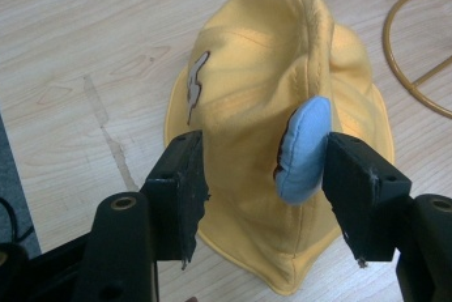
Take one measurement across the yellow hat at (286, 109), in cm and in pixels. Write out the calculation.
Real size ≈ 17.7 cm
Edges: (198, 231), (345, 28)
Apparent size = √((345 − 198)² + (231 − 28)²) = 251 px
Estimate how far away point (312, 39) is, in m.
0.12
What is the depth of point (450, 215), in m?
0.07
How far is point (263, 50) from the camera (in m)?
0.17
